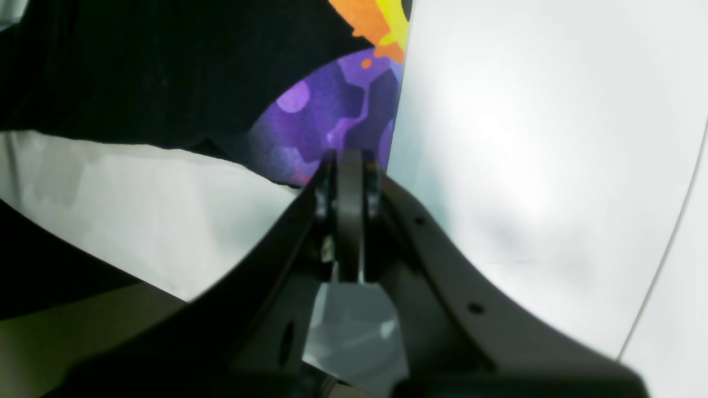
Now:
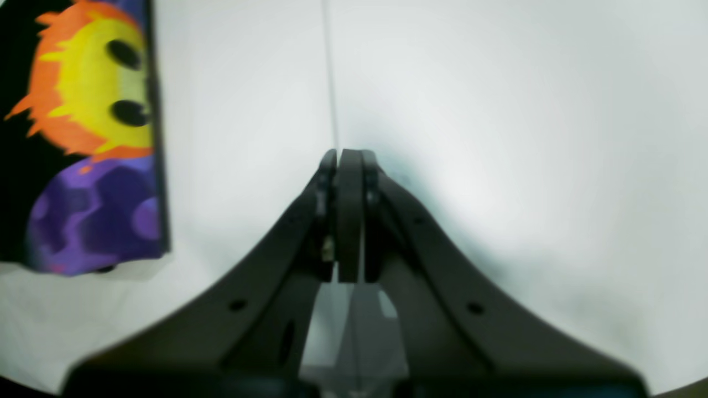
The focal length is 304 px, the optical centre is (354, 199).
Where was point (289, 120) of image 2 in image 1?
[596, 120]
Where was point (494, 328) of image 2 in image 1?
on the gripper
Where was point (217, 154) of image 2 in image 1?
[472, 125]
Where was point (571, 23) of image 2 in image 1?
out of view
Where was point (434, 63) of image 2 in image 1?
out of view
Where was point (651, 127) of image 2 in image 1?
out of view
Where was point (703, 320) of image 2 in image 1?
out of view
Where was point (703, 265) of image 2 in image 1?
out of view
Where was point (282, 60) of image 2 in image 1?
[627, 33]
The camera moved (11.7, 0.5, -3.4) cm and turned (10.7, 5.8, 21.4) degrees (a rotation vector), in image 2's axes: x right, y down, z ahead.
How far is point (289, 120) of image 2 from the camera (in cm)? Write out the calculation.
Same point in image 1: (596, 120)
Lens distortion: small
With the camera's turn undone = (596, 120) rotated by (-10.7, -5.8, -21.4) degrees = (510, 113)
Parallax in x = 510 - 289 = 221 px
Pixels from centre = 510 - 354 = 156 px
Depth = (focal length * move right - pixels from centre * move ahead) / parallax = (304 * 11.7 - 156 * (-3.4)) / 221 = (3556.8 - (-530.4)) / 221 = 4087.2 / 221 = 18.5 cm
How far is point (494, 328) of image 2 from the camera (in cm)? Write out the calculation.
Same point in image 1: it moves with the camera, so can't triangulate
Depth by eye ≈ 5.3 cm
